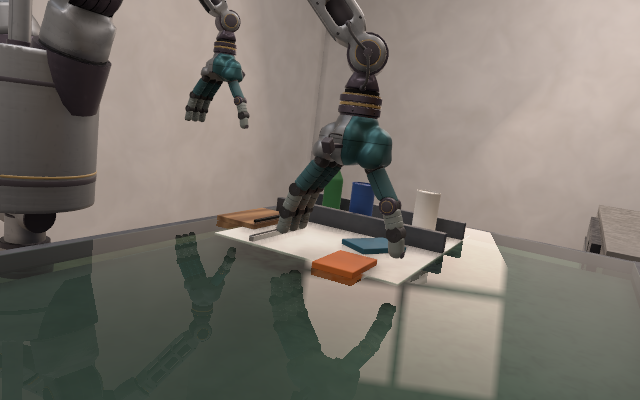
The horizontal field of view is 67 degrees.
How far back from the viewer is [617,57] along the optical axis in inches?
164.89

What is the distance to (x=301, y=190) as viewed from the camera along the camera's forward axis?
38.29 inches

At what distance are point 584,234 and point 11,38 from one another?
4562 millimetres

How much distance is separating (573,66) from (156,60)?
3.557 meters

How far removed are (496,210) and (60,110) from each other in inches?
168.89

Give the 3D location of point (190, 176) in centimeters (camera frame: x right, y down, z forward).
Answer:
(-107.9, -19.6, 405.4)

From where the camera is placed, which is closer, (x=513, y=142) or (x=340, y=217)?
(x=340, y=217)

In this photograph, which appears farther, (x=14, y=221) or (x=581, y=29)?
(x=581, y=29)

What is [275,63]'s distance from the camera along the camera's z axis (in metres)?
4.793

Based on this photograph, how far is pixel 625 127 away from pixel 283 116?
124.30 inches

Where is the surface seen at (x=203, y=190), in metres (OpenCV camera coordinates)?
(-1.012, -0.083, 4.225)

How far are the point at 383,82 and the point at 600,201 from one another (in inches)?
94.25

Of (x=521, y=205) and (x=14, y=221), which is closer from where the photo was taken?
(x=14, y=221)

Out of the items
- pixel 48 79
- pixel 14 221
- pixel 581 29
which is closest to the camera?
pixel 48 79

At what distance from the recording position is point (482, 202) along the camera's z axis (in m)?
4.833

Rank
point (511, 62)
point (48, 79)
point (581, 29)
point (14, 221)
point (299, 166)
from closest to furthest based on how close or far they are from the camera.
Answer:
point (48, 79), point (14, 221), point (581, 29), point (511, 62), point (299, 166)

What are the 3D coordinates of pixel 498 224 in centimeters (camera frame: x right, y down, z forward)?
(175.3, 24.1, 477.7)

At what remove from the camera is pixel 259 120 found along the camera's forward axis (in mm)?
4739

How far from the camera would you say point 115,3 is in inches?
47.59

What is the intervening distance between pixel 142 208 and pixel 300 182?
300.3 cm

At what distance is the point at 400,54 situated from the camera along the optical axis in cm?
511.3

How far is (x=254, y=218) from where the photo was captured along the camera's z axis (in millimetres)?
1278

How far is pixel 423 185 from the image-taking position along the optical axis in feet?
16.764
